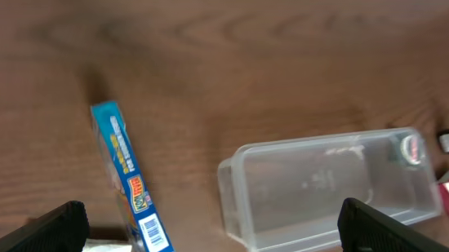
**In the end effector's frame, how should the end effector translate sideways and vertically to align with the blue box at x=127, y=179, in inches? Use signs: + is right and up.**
(-3.0, -3.6)

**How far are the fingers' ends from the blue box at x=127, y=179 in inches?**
7.0

